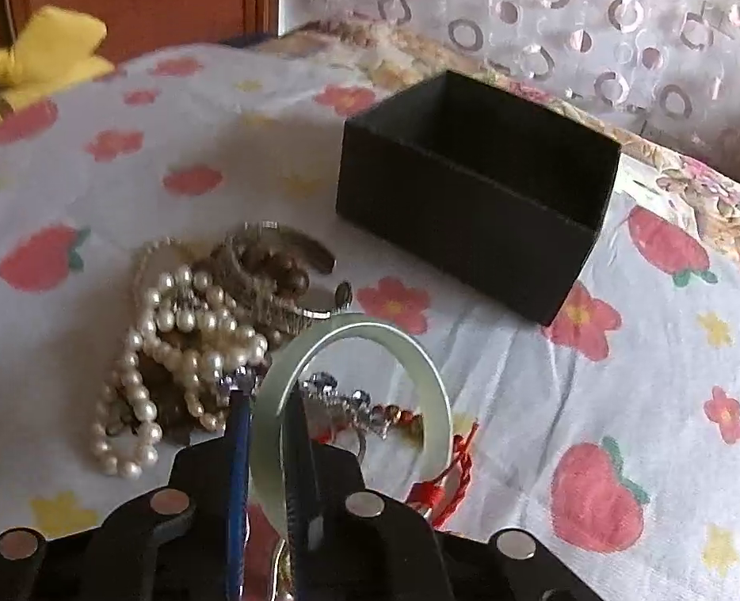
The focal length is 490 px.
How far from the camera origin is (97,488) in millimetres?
138

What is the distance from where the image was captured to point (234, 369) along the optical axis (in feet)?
0.512

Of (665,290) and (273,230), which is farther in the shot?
(665,290)

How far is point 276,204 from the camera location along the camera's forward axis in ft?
0.853

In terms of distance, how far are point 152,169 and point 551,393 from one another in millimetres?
253

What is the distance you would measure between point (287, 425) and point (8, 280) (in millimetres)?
183

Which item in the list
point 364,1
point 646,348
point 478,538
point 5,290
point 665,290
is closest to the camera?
point 478,538

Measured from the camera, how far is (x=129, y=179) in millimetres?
261

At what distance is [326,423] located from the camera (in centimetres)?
17.2

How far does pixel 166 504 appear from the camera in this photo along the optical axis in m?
0.073

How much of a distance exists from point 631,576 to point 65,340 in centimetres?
25.1

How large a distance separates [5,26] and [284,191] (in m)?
0.785

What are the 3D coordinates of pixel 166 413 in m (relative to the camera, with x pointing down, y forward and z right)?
(0.040, 0.154, -0.068)

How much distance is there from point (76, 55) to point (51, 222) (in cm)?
50.6

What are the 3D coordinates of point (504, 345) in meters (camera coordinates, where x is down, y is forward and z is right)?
(0.020, 0.216, 0.062)

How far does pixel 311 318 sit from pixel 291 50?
110.8cm

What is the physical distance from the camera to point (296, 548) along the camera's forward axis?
2.93 inches

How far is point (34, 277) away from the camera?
0.641 feet

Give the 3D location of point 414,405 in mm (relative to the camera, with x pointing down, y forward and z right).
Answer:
(40, 187, 18)

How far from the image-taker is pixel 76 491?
0.135 meters

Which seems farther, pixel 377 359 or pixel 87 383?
pixel 377 359

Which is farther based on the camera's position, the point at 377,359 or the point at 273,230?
the point at 273,230

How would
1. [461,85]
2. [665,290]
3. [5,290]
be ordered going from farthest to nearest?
[461,85], [665,290], [5,290]
